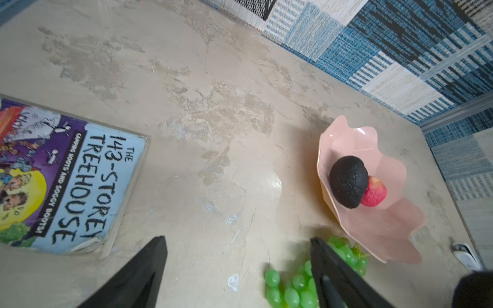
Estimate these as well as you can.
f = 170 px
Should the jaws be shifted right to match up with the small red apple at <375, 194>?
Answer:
yes
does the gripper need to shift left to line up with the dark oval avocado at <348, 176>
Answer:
no
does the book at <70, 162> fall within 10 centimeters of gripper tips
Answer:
no
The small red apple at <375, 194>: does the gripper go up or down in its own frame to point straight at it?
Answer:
down
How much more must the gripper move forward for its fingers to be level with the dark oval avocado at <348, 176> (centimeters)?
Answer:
18.4 centimeters
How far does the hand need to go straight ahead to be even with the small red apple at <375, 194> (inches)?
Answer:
7.4 inches
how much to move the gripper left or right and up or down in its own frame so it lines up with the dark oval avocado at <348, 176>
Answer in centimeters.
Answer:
19.7 centimeters right and 8.8 centimeters down
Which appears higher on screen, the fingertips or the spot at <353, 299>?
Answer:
the fingertips
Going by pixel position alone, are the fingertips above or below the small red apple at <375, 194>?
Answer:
below
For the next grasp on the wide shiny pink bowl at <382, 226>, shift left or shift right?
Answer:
right
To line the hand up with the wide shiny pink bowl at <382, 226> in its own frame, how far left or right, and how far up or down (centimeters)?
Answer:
28.1 centimeters right and 18.3 centimeters down
